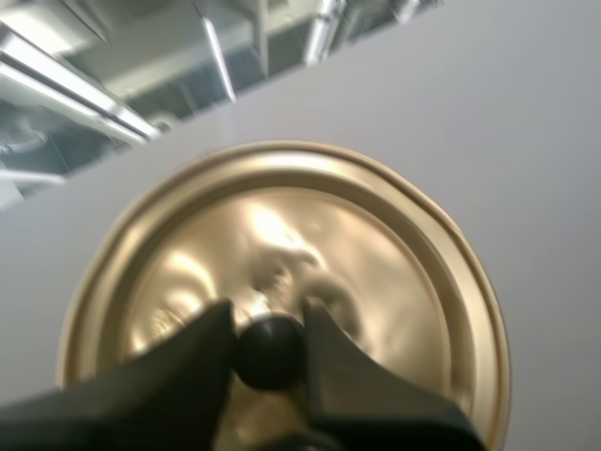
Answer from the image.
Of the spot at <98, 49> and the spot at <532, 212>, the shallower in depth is the spot at <532, 212>.
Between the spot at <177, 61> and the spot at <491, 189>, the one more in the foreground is the spot at <491, 189>.
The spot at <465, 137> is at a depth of 24.0 centimeters.
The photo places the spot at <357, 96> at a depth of 23.7 centimeters.
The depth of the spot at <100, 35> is 40.6 centimeters.
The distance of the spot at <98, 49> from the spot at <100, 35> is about 1.6 centimeters.
